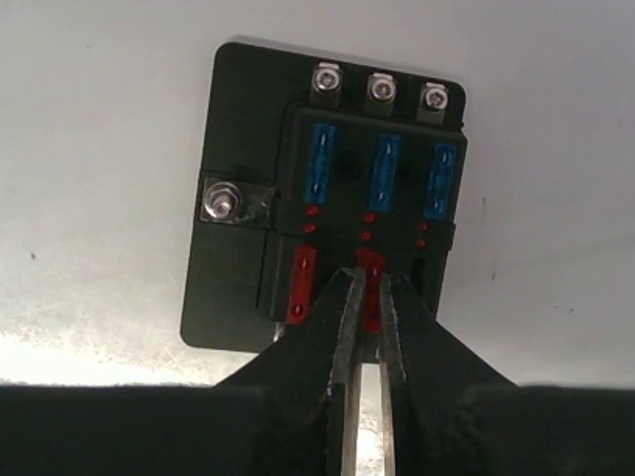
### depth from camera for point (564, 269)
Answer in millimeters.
Its depth is about 187 mm.

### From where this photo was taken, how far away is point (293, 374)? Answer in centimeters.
It's 8 cm away.

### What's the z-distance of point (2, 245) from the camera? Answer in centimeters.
Point (2, 245) sits about 17 cm away.

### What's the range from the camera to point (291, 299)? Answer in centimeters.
Close to 16 cm.

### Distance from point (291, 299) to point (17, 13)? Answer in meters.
Roughly 0.10 m in a straight line.

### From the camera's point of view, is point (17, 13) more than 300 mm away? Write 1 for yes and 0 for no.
0

